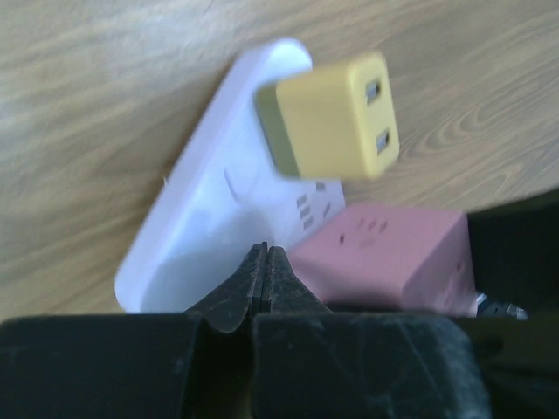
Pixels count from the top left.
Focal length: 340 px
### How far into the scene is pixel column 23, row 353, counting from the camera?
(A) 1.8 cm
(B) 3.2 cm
B

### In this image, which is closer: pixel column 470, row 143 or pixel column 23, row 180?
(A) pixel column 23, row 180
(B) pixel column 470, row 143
A

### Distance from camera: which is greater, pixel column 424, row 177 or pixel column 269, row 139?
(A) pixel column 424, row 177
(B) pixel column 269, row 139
A

